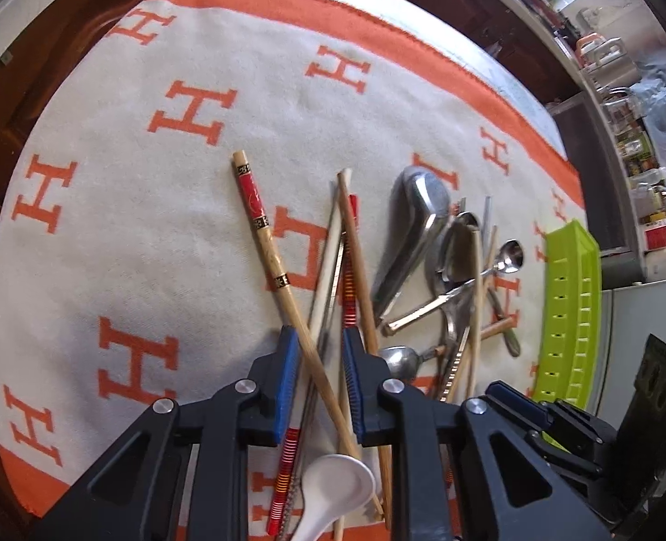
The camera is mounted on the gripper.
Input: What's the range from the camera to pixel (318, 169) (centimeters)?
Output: Depth: 15.1 cm.
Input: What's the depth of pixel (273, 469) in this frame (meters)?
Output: The depth is 0.122 m.
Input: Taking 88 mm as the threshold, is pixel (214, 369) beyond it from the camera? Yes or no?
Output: Yes
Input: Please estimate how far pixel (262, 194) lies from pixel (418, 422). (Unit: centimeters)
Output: roughly 12.5 cm
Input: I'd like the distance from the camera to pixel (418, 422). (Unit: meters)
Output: It's 0.064 m away.
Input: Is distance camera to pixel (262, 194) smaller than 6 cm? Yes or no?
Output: No
